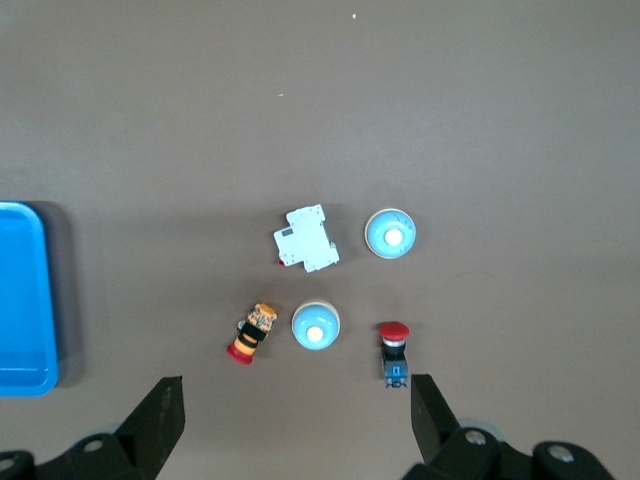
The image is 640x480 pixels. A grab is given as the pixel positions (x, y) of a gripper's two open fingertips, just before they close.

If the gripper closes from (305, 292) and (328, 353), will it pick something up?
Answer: Yes

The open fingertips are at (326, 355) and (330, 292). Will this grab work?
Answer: Yes

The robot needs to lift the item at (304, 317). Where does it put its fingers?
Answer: [[285, 319], [346, 327]]

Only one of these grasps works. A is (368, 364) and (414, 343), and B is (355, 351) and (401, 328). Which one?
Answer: A

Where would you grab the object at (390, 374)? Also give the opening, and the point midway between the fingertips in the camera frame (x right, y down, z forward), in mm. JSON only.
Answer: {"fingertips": [[373, 352], [410, 349]], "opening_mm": 50, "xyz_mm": [93, 146, 517]}

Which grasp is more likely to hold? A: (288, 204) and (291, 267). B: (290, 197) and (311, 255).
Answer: A

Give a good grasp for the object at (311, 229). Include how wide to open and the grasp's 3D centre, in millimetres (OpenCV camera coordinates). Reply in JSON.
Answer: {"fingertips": [[301, 267], [321, 200]], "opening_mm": 90, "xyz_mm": [-14, -9, 497]}

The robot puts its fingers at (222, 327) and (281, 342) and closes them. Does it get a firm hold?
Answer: Yes

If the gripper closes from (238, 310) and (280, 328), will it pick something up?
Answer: Yes

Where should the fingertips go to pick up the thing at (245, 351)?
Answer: [[234, 317], [271, 339]]

